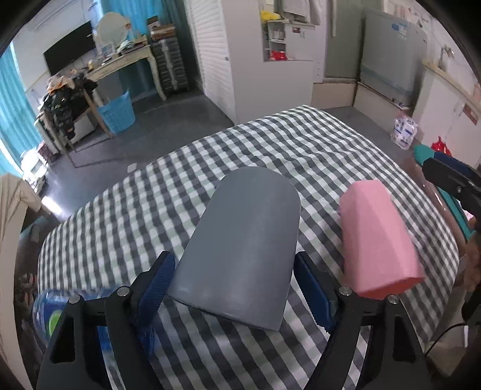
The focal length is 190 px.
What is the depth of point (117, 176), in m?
1.06
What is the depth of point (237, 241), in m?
0.09
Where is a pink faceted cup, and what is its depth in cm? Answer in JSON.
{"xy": [379, 237], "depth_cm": 8.5}
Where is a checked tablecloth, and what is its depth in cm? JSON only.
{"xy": [271, 144], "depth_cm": 23.2}
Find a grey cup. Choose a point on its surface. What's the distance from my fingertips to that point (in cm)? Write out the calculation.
Where the fingertips would meet: pixel (233, 254), depth ≈ 13.1 cm
Grey cup: pixel (243, 246), depth ≈ 9.2 cm
Forward = object depth − fingertip depth = 9.2 − 13.1 = -3.9 cm
Right of the fingertips ≈ 0.5 cm
Down from the fingertips ≈ -1.4 cm
Total distance = √(forward² + right² + down²) = √((-3.9)² + 0.5² + (-1.4)²) = 4.2 cm
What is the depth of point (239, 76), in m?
0.84
